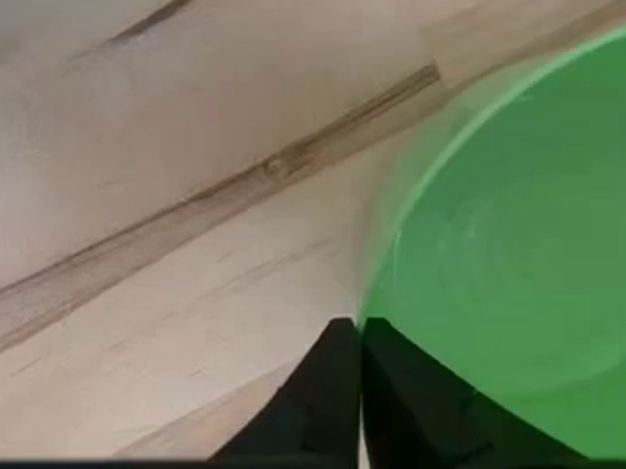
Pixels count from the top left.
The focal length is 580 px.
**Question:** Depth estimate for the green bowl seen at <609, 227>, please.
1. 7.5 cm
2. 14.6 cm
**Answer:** 2

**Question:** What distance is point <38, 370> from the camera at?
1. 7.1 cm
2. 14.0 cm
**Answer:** 2

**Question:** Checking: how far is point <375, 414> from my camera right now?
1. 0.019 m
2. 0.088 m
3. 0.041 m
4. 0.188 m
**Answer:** 2

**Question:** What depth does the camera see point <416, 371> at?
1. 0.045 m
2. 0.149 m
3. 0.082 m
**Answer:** 3

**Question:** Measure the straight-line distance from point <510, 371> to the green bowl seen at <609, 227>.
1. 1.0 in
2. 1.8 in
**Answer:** 2

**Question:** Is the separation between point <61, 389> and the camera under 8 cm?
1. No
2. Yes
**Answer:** 1

